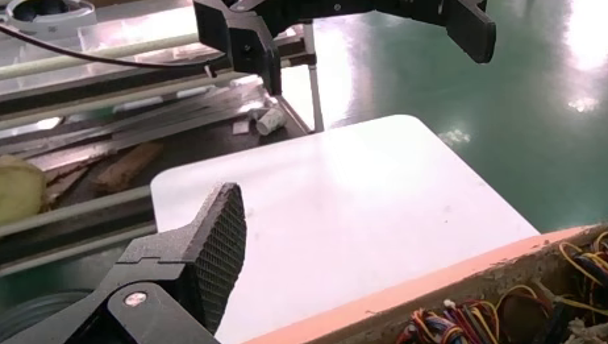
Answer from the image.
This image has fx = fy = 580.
Input: what's the gap in depth from the surface at (x=216, y=38) to the surface at (x=586, y=42)
Output: 2.7 metres
Input: Please tell me the depth of the surface at (x=529, y=8) as seen from the camera.
Output: 3.5 metres
Input: What distance separates the surface at (x=38, y=136) from the camera?
Output: 2.0 metres
Input: Of the surface at (x=520, y=7) and the surface at (x=588, y=132), which has the smaller depth?
Output: The surface at (x=588, y=132)
